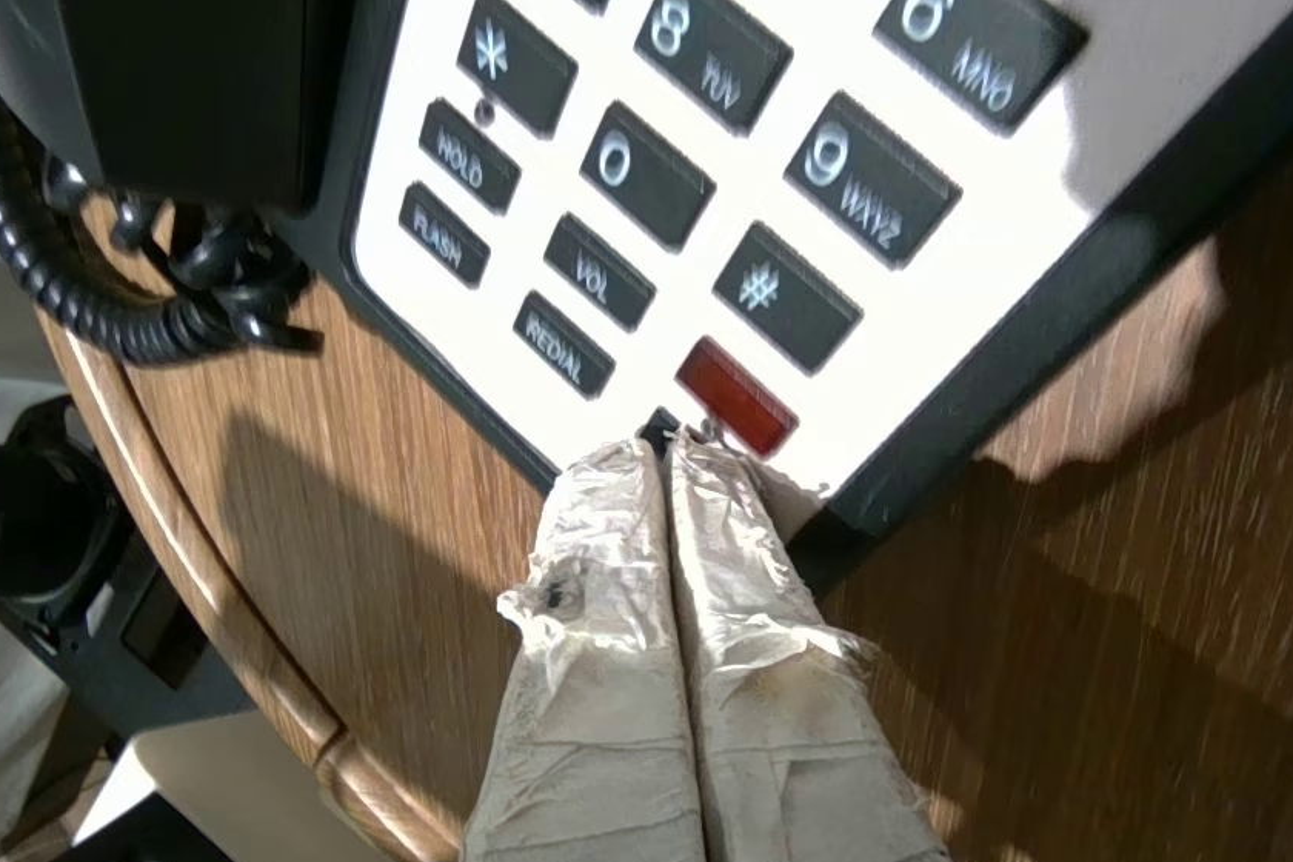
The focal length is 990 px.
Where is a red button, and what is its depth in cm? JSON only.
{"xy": [711, 376], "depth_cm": 11.1}
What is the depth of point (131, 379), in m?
0.252
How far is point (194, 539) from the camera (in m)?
0.256
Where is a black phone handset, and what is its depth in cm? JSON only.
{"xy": [233, 268], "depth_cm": 15.8}
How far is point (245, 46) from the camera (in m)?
0.121
